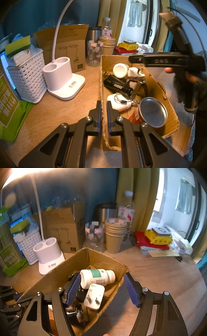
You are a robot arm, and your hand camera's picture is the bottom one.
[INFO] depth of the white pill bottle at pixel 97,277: 155 mm
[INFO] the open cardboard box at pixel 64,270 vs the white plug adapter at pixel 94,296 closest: The white plug adapter
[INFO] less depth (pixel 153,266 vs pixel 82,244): Pixel 153,266
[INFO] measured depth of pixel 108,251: 296 mm
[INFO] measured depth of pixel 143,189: 218 mm
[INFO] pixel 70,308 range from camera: 95 mm
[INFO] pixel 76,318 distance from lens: 90 mm
